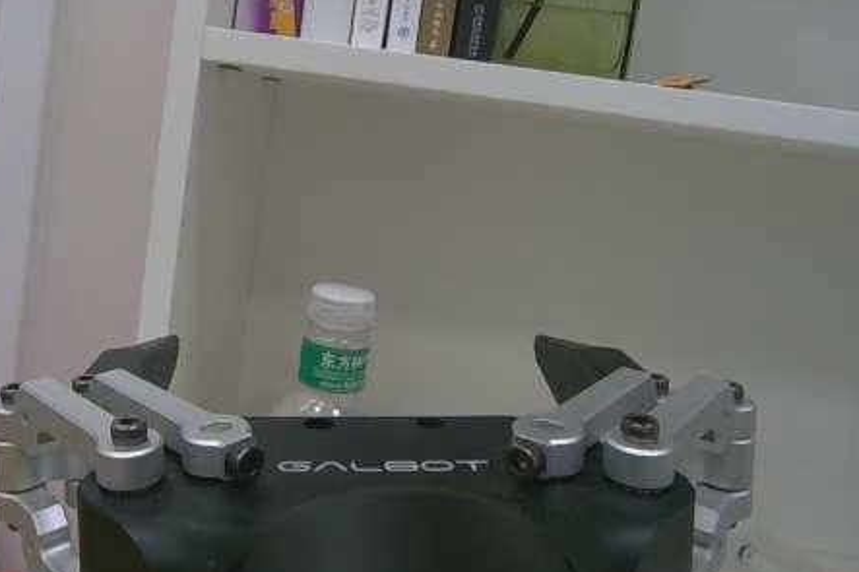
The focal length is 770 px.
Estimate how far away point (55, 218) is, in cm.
69.9
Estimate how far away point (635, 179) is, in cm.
62.5
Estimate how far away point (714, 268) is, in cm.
62.2
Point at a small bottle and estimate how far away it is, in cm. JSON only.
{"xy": [340, 311], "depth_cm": 44.0}
